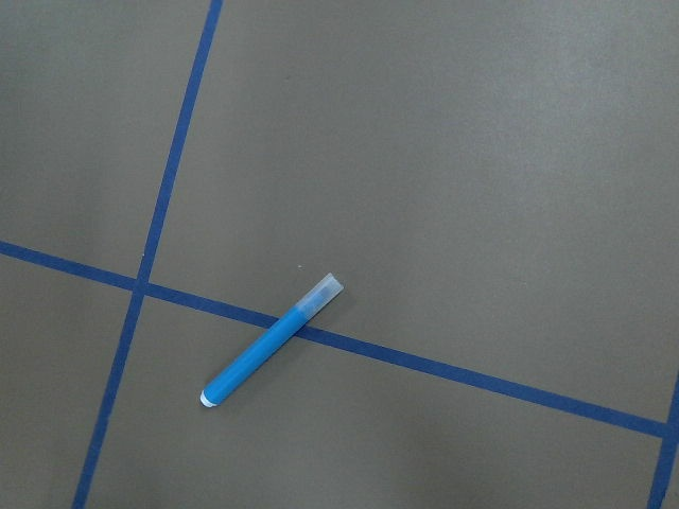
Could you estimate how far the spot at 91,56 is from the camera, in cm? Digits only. 40.5
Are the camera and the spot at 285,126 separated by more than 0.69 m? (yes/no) No.
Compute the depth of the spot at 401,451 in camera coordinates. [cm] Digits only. 34.6
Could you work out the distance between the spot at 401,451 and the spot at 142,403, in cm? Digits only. 19.7
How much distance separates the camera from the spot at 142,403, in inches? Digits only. 14.7
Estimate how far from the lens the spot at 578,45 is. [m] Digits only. 0.356
